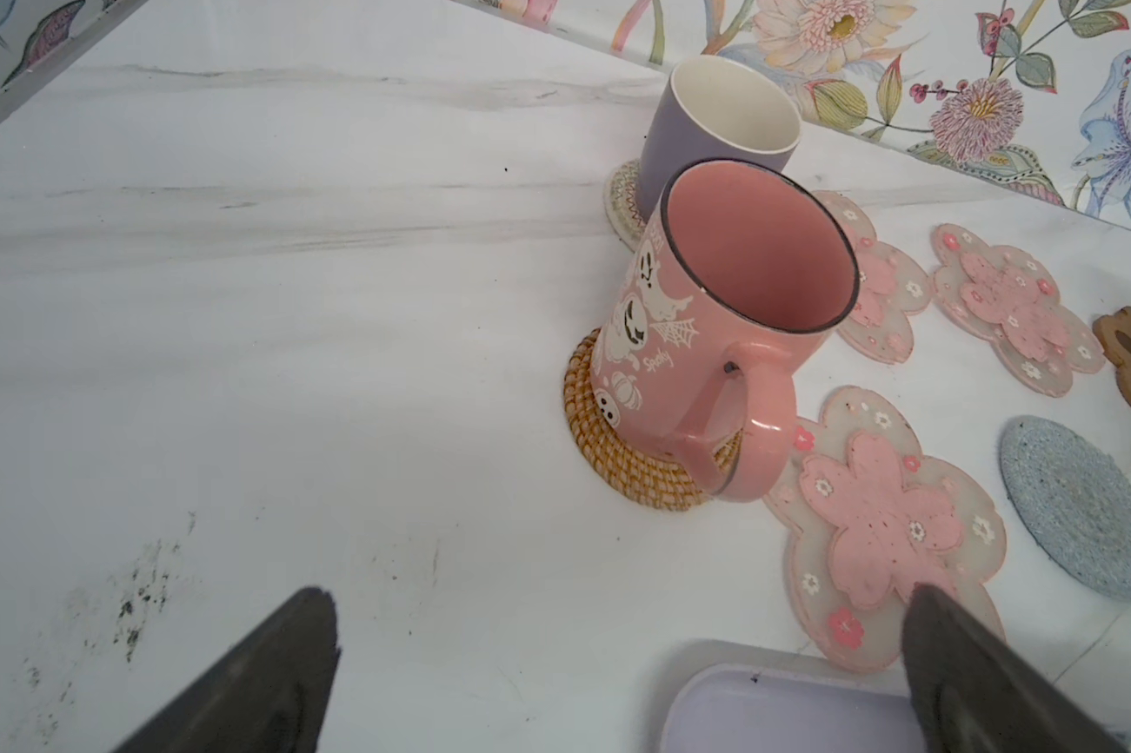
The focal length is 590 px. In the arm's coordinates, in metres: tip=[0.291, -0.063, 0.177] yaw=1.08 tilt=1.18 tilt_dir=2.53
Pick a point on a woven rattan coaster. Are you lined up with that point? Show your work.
Woven rattan coaster: at (648, 480)
Spot straight below the gripper: (489, 740)
Error right in the image ≈ 0.064 m
Error up in the image ≈ 0.098 m
Image right, in the arm's axes = (cos(yaw), sin(yaw)) = (cos(1.08), sin(1.08)) = (0.471, 0.882)
Image up, in the arm's axes = (-sin(yaw), cos(yaw)) = (-0.882, 0.471)
Move = error right × image right + error up × image up = 0.064 × (0.471, 0.882) + 0.098 × (-0.882, 0.471) = (-0.056, 0.103) m
Goal = tip + move = (0.291, -0.063) + (-0.056, 0.103) = (0.235, 0.040) m
Distance to move = √((-0.056)² + 0.103²) = 0.117 m
Lined up (within 0.02 m)? 0.117 ≥ 0.02, so no
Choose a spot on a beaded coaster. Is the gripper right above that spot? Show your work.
Beaded coaster: at (892, 524)
Spot straight below the gripper: (489, 740)
Error right in the image ≈ 0.206 m
Error up in the image ≈ 0.092 m
Image right, in the arm's axes = (cos(yaw), sin(yaw)) = (cos(1.08), sin(1.08)) = (0.471, 0.882)
Image up, in the arm's axes = (-sin(yaw), cos(yaw)) = (-0.882, 0.471)
Move = error right × image right + error up × image up = 0.206 × (0.471, 0.882) + 0.092 × (-0.882, 0.471) = (0.016, 0.225) m
Goal = tip + move = (0.291, -0.063) + (0.016, 0.225) = (0.307, 0.162) m
Distance to move = √(0.016² + 0.225²) = 0.226 m
Lined up (within 0.02 m)? 0.226 ≥ 0.02, so no
